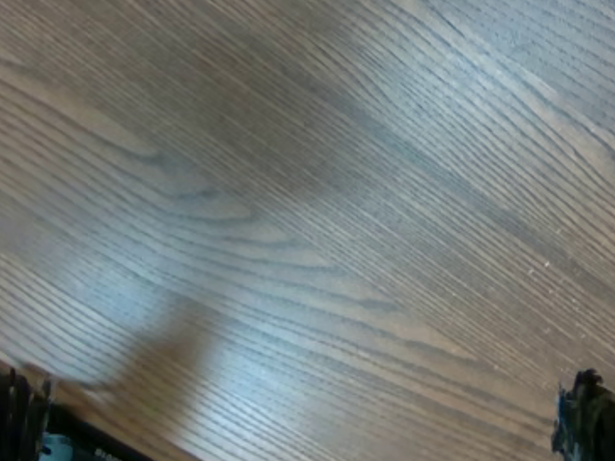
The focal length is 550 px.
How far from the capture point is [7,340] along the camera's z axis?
38.7cm

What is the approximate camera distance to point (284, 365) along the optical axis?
38.6 cm

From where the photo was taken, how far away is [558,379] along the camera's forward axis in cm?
38.3

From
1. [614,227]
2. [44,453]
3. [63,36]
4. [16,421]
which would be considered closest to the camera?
[16,421]

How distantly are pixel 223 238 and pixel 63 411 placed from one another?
18.5 centimetres

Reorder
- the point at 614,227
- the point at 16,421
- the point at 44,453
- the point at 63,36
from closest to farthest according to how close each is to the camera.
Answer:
the point at 16,421 < the point at 63,36 < the point at 614,227 < the point at 44,453

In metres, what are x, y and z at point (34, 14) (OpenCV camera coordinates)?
(-0.160, -0.127, 0.316)

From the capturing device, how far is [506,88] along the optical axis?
322mm

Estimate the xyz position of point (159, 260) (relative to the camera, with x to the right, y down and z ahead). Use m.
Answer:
(-0.098, 0.020, 0.364)

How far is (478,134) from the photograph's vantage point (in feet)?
1.085

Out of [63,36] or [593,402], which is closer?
[593,402]

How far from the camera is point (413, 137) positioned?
1.091ft

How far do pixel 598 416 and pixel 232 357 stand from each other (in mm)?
318

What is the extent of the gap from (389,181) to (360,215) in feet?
0.092

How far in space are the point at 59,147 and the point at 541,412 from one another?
1.222ft

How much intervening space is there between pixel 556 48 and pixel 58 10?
0.291m

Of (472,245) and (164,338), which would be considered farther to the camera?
(164,338)

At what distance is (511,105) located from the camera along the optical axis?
12.78 inches

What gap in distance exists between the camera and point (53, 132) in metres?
0.338

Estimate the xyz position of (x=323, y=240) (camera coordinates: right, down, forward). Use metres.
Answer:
(0.010, 0.006, 0.356)

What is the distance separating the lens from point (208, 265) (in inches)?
14.33

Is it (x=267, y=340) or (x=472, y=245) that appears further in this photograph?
(x=267, y=340)

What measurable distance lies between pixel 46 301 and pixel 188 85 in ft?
0.591
